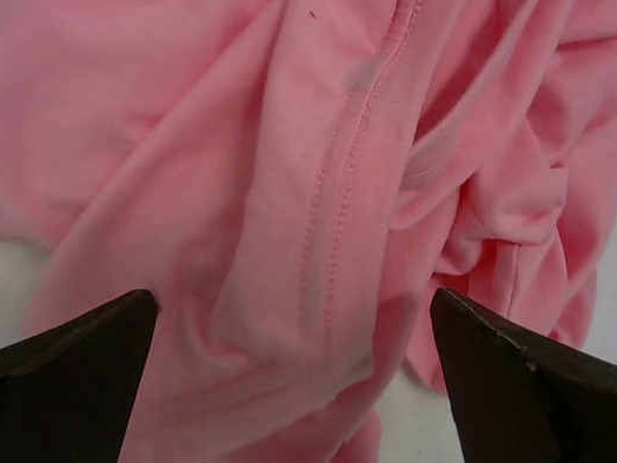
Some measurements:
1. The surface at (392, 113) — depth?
0.14 m or so.
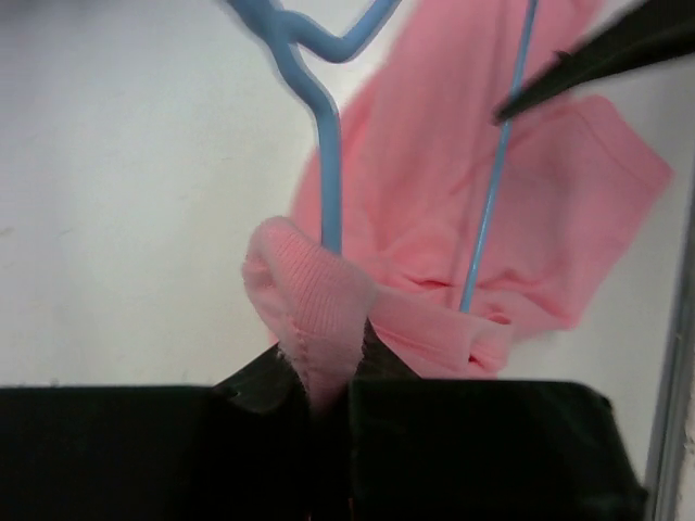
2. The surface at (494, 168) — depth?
0.29 m or so.
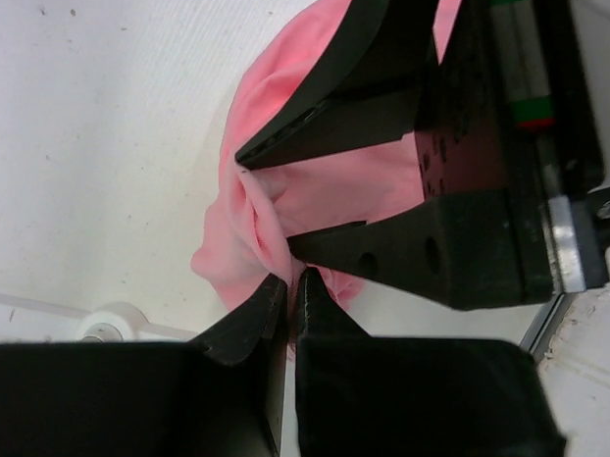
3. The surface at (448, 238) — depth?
0.07 m or so.
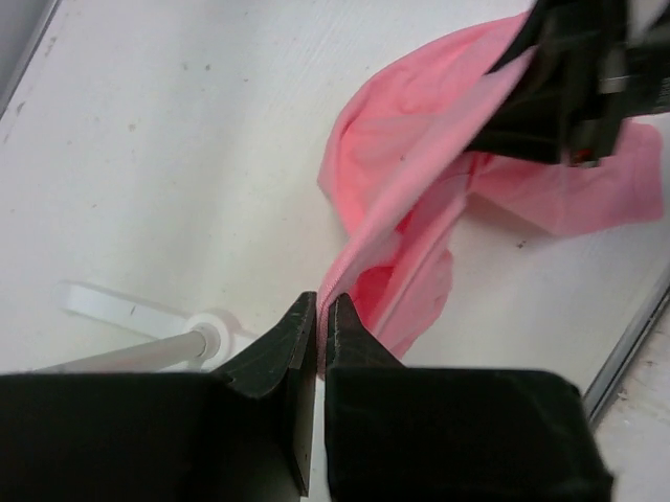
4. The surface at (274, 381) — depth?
0.07 m or so.
